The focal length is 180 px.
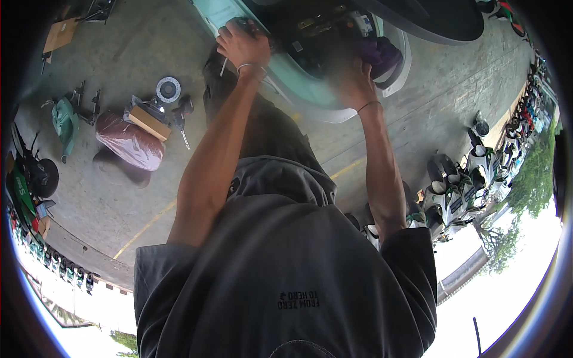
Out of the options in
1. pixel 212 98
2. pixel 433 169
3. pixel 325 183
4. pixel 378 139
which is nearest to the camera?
pixel 378 139

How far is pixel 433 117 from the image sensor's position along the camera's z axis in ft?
5.472

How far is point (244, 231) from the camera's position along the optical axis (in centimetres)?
24.4

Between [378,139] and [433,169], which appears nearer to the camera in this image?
[378,139]

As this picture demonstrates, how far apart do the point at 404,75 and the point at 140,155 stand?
4.921 ft

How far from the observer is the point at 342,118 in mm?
409

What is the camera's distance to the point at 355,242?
0.248 meters

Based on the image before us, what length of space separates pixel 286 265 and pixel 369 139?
0.257m

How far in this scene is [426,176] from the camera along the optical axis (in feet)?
8.113

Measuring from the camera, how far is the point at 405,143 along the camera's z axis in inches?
73.10

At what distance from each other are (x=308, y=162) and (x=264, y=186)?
0.168 m

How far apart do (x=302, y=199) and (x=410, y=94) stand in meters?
1.688

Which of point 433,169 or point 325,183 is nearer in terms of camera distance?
point 325,183

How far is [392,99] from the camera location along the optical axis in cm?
132.6

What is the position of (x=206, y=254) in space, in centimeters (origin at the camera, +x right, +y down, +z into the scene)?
(-9.4, 9.0, 18.8)

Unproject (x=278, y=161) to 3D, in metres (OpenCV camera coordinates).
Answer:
(-0.019, -0.037, 0.417)

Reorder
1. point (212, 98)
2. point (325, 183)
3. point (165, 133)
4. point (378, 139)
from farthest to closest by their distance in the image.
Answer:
point (165, 133), point (212, 98), point (325, 183), point (378, 139)

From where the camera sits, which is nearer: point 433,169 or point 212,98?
point 212,98

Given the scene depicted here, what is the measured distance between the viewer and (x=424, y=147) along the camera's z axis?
204.4cm

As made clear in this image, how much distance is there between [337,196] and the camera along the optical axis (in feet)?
6.824

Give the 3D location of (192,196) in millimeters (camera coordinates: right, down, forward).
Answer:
(-126, 25, 221)

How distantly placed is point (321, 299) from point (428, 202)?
10.004 ft

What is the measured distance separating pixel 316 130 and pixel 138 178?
5.416 ft
